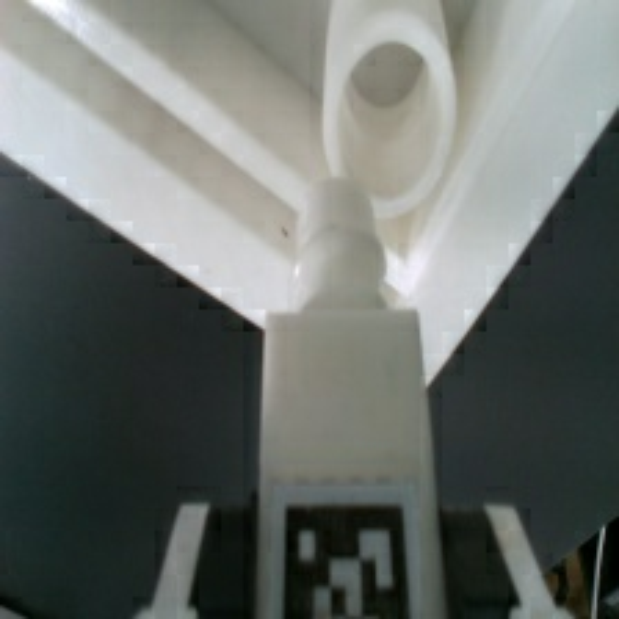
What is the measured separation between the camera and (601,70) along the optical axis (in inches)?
3.96

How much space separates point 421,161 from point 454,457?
0.120 metres

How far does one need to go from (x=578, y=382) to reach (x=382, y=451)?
0.153 metres

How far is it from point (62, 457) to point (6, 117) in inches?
5.75

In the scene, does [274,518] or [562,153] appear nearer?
[274,518]

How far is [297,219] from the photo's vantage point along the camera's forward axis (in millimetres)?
133

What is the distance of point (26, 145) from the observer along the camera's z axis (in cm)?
11.8

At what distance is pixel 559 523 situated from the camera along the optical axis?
230mm

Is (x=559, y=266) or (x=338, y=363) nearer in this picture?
(x=338, y=363)

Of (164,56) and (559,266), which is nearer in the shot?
(164,56)

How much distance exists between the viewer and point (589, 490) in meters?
0.217

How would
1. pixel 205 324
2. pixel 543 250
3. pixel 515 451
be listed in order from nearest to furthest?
pixel 543 250 < pixel 205 324 < pixel 515 451

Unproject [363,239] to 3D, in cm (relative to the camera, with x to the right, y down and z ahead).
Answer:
(1.0, -0.7, 8.7)

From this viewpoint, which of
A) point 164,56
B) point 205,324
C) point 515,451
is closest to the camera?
point 164,56

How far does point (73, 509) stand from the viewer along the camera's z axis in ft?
0.828

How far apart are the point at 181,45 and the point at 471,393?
0.143m

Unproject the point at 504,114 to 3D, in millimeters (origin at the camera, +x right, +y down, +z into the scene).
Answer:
(46, -26, 107)

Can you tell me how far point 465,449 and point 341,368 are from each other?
0.152 meters

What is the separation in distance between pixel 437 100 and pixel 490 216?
0.081 ft

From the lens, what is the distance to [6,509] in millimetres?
256

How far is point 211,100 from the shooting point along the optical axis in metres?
0.112

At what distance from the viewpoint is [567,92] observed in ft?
0.340

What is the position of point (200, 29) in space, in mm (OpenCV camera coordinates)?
(-31, -43, 121)
